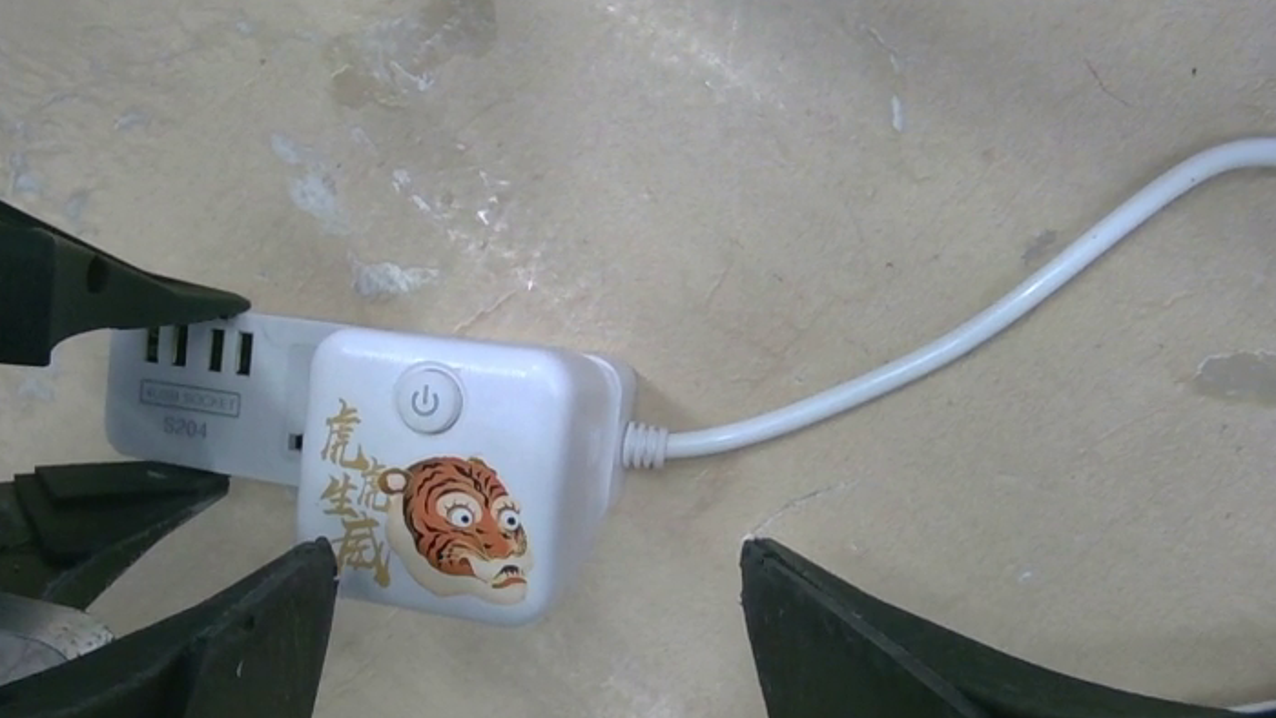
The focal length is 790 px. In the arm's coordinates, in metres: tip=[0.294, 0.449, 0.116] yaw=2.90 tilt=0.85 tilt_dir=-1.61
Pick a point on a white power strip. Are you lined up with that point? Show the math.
White power strip: pixel (208, 378)
Going straight down, the gripper lands at: (548, 558)
Offset right in the image ≈ -0.116 m
Offset up in the image ≈ 0.041 m
Image right, in the arm's axes = (cos(yaw), sin(yaw)) = (cos(2.90), sin(2.90)) = (-0.971, 0.239)
Image up, in the arm's axes = (-sin(yaw), cos(yaw)) = (-0.239, -0.971)
Move = offset right × image right + offset up × image up = -0.116 × (-0.971, 0.239) + 0.041 × (-0.239, -0.971) = (0.103, -0.068) m
New position = tip + move = (0.294, 0.449) + (0.103, -0.068) = (0.397, 0.381) m
Length of the move = √(0.103² + (-0.068)²) = 0.123 m
Lined up (within 0.02 m)? 0.123 ≥ 0.02, so no
